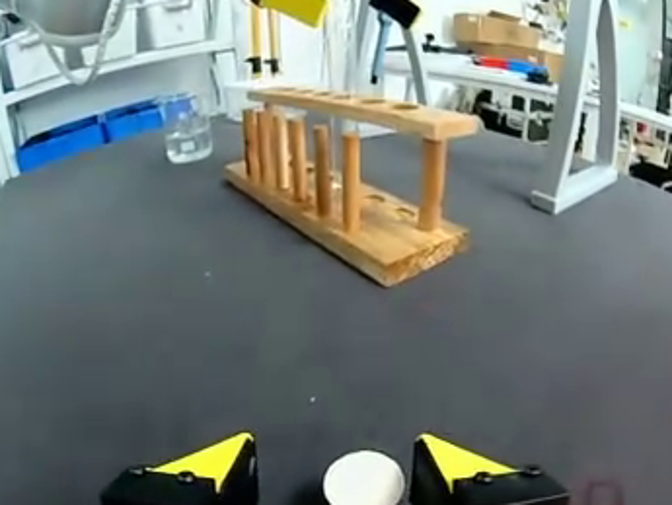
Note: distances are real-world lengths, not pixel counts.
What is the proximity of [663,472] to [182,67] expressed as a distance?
2.540 metres

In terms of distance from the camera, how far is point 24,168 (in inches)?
54.01

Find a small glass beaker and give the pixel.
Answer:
(184, 129)

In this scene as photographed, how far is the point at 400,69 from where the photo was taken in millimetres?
2368

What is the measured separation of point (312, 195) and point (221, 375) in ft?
0.553

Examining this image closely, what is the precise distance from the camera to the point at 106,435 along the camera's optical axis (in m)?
0.134

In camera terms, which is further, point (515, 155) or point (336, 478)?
point (515, 155)

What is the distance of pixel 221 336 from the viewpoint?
18.8 cm

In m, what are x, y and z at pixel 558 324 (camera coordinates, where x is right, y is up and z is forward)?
(0.111, -0.034, 0.182)

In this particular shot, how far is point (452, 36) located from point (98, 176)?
352.8cm

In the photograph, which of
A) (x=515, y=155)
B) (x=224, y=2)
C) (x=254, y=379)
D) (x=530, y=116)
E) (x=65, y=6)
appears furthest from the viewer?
(x=530, y=116)

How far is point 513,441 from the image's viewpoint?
126 mm

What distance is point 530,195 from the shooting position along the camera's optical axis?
13.14 inches

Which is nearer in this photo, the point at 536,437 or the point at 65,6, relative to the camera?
the point at 536,437

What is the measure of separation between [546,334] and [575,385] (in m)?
0.035

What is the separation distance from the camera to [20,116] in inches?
65.09

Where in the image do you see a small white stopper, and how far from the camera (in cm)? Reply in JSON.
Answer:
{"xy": [367, 494], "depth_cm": 9.2}

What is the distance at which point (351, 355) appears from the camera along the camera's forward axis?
17.4 cm

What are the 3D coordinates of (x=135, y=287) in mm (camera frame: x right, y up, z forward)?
(-123, -19, 230)
